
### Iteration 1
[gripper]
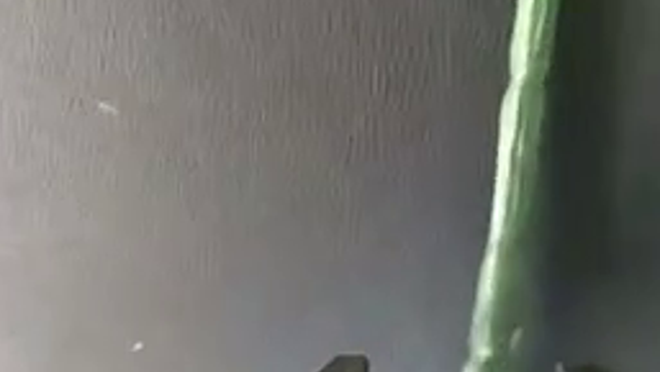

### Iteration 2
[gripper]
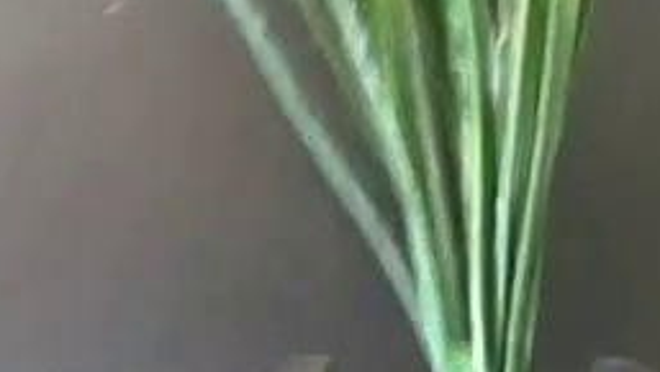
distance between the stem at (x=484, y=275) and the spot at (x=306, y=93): 4.1 centimetres

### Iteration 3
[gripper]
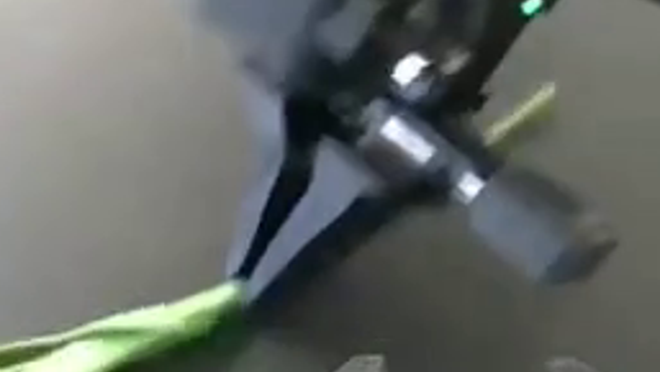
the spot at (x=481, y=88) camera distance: 25.0 centimetres
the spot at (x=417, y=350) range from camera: 28.9 centimetres
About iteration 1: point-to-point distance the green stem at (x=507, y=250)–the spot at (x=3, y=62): 7.6 centimetres

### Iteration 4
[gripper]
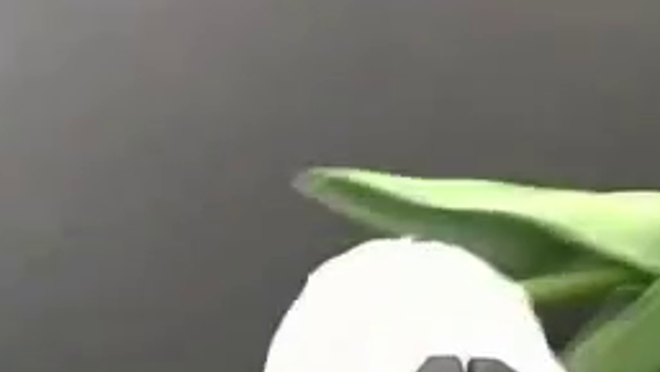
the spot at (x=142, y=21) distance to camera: 19.2 centimetres
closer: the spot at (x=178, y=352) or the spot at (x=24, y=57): The spot at (x=178, y=352)

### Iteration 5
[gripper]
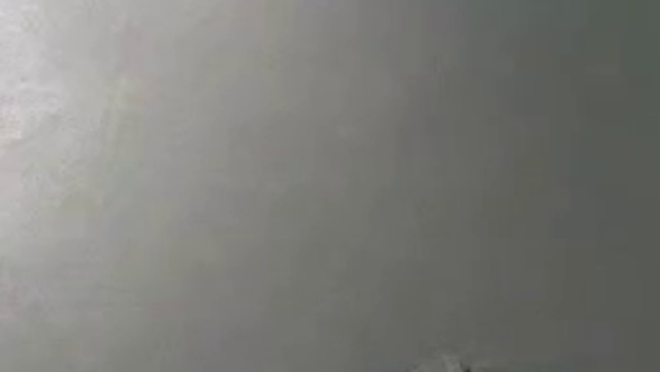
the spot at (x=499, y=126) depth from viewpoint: 29.6 centimetres
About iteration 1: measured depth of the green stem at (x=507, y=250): 11.3 centimetres

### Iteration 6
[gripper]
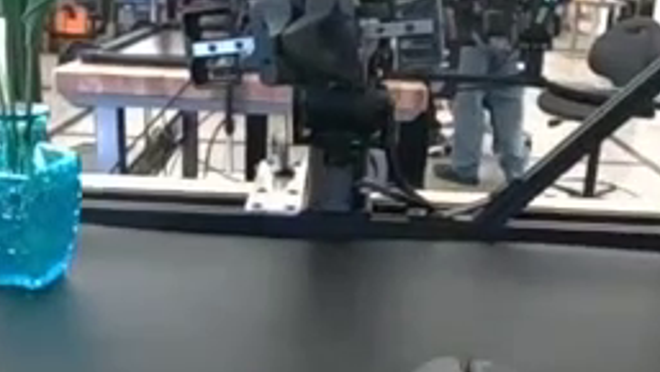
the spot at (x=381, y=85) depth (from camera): 73.1 centimetres
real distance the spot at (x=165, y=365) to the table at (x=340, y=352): 11.1 centimetres
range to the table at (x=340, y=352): 54.3 centimetres
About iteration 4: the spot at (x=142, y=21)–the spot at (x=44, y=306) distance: 7.4 centimetres
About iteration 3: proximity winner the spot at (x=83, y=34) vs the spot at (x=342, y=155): The spot at (x=342, y=155)
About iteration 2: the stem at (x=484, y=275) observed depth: 12.3 centimetres
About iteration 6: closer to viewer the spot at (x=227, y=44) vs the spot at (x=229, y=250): The spot at (x=227, y=44)
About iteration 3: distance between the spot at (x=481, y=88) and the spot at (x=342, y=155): 4.6 centimetres
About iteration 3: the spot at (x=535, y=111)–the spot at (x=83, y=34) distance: 21.0 centimetres
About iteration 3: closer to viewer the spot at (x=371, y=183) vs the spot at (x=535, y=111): The spot at (x=371, y=183)
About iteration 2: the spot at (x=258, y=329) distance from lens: 13.5 centimetres
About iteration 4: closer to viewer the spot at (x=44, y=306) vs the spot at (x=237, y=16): The spot at (x=44, y=306)
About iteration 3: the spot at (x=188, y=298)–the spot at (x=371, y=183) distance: 8.3 centimetres
